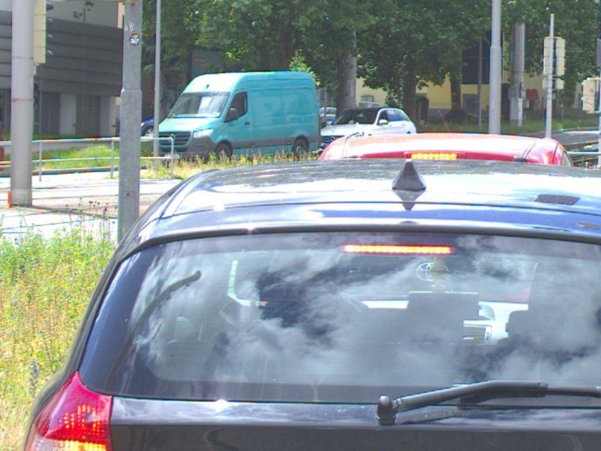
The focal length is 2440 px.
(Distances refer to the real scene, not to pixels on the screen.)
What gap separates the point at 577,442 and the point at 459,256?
1.30 ft

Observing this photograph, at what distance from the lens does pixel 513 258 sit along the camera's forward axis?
467cm

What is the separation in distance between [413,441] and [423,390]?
43 cm

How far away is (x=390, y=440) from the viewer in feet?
14.0

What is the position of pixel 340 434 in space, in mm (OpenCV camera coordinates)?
(71, 368, 4342)

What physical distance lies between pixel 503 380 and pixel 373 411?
0.79 metres

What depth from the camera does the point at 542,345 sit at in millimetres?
5006

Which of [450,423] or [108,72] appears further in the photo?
[108,72]

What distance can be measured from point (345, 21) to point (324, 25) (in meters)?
0.98

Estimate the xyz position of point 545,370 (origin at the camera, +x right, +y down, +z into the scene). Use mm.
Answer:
(491, 290, 4880)

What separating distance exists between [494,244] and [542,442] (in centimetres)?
57

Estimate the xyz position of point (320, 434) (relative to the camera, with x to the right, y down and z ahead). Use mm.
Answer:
(37, 373, 4389)

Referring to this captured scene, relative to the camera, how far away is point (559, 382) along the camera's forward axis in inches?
197

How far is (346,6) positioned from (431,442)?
68172 millimetres

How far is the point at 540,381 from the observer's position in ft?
16.4

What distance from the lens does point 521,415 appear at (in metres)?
4.44

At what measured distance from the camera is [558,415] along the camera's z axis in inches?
175

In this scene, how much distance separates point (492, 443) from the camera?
4378 mm

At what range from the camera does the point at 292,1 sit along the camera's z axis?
70.5 metres
